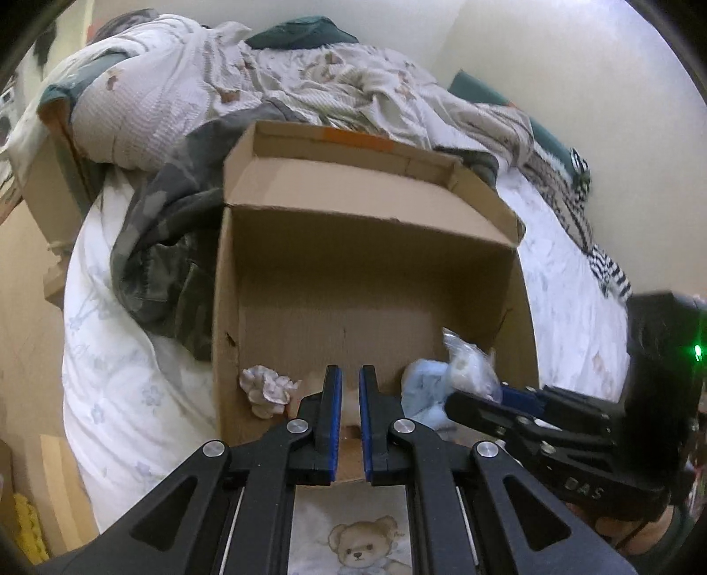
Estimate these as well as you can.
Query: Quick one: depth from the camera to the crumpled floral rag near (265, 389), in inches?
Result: 7.9 in.
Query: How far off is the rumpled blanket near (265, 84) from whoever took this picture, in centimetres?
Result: Depth: 53.9 cm.
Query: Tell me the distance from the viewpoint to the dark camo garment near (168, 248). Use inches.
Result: Estimated at 8.5 in.
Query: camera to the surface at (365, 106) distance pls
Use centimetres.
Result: That's 41.8 cm.
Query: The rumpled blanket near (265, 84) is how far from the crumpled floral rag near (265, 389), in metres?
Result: approx 0.756 m
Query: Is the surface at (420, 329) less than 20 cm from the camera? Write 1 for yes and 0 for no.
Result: 0
